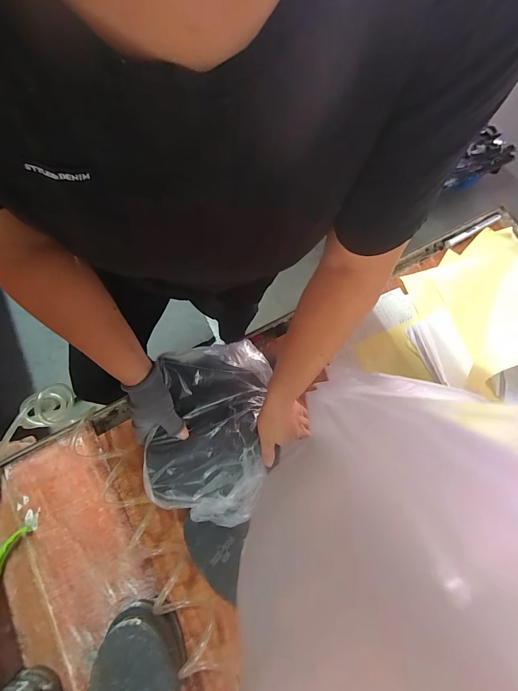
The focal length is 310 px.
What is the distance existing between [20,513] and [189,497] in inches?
10.83

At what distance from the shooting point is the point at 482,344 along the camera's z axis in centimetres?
51.8

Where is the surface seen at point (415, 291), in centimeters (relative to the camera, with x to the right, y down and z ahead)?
(30.3, -10.4, 60.6)

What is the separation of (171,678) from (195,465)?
23.5 centimetres

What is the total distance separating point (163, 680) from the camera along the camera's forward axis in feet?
1.19

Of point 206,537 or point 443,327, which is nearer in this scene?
point 206,537

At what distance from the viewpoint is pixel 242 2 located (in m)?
0.14

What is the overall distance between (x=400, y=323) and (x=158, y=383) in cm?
44.4

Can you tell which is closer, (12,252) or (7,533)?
(12,252)

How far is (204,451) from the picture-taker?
0.44 metres

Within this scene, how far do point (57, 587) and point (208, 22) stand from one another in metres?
0.64

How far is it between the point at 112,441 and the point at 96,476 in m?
0.06

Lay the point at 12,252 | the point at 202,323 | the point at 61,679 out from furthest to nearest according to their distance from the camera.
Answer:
the point at 202,323, the point at 61,679, the point at 12,252

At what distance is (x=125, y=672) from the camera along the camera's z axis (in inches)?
14.49

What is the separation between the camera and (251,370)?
485mm

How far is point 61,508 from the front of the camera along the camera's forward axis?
1.553 ft

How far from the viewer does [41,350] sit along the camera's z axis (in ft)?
3.91

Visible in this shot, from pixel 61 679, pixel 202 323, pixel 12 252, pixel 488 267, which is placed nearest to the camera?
pixel 12 252

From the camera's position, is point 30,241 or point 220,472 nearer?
point 30,241

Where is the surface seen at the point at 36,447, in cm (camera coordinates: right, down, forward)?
(-35.5, 16.2, 49.5)

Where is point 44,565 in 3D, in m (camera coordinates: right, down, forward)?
(-0.313, 0.321, 0.453)

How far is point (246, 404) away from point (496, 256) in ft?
1.93

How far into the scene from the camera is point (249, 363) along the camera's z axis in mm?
485
